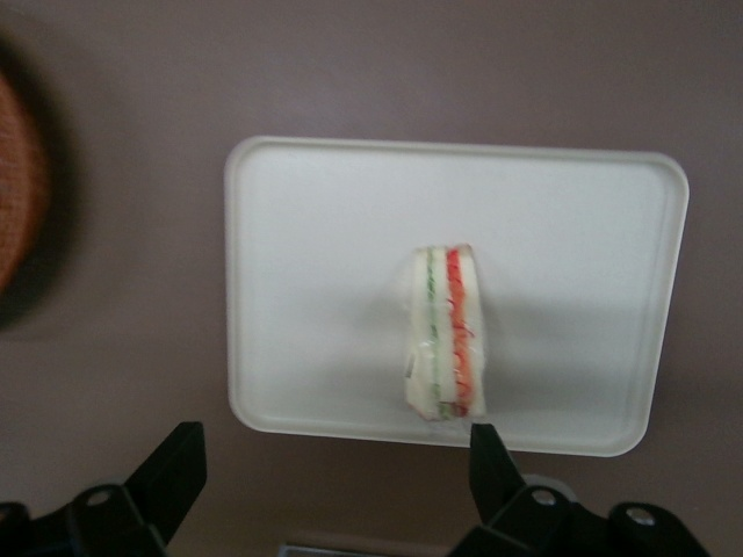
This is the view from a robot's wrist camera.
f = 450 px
Input: Report the longest visible dimension of the tray at <315, 257>. [centimetres] Answer in JSON.
Output: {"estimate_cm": 38.5}
Input: Could a parallel gripper set to 40 centimeters close around the tray at <315, 257>? Answer in JSON.
Output: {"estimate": true}
Input: distance from camera to the tray at <315, 257>, in centimetres? Answer in JSON.
Output: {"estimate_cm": 39.4}
